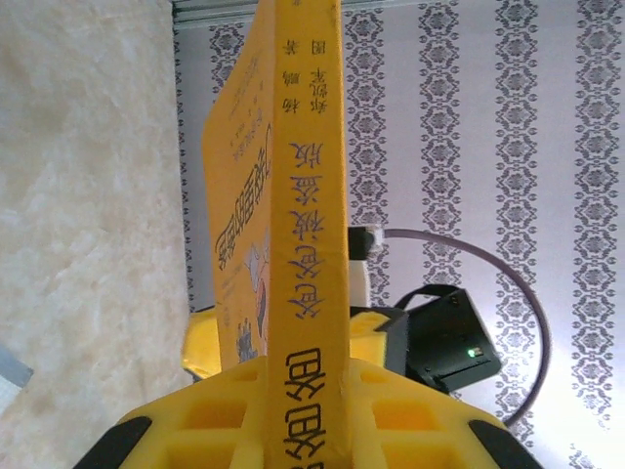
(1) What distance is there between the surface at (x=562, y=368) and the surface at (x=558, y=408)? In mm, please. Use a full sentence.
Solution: A string stretched from the surface at (x=562, y=368) to the surface at (x=558, y=408) would measure 82 millimeters.
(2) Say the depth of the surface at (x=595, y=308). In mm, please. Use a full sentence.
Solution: The estimated depth of the surface at (x=595, y=308) from the camera is 703 millimeters.
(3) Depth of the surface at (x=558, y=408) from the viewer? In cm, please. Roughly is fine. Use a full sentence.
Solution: The camera sees the surface at (x=558, y=408) at a depth of 73 centimeters.
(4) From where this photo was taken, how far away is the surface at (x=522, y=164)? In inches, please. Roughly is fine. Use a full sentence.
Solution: The surface at (x=522, y=164) sits 27 inches from the camera.
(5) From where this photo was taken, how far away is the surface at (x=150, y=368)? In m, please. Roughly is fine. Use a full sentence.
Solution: The distance from the camera to the surface at (x=150, y=368) is 0.58 meters.
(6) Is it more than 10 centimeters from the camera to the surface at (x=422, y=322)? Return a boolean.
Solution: true
